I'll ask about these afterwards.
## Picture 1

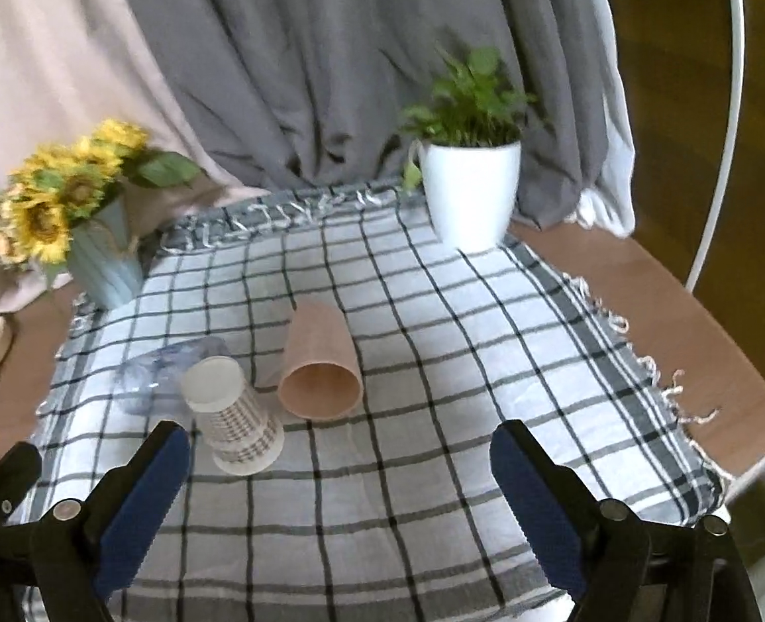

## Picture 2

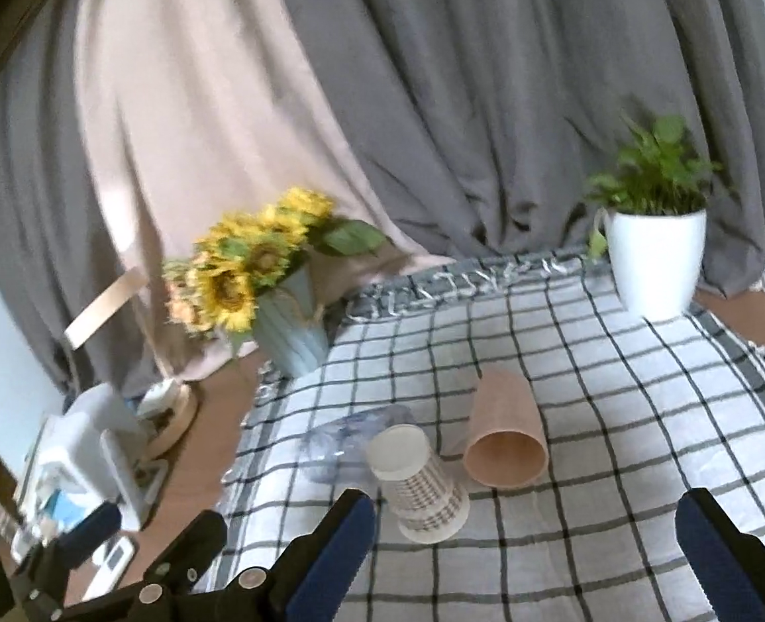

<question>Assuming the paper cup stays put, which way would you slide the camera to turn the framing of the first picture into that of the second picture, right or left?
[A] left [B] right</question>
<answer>[A]</answer>
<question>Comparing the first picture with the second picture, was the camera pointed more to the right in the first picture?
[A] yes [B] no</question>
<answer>[A]</answer>
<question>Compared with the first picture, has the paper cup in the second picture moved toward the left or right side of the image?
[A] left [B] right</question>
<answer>[B]</answer>
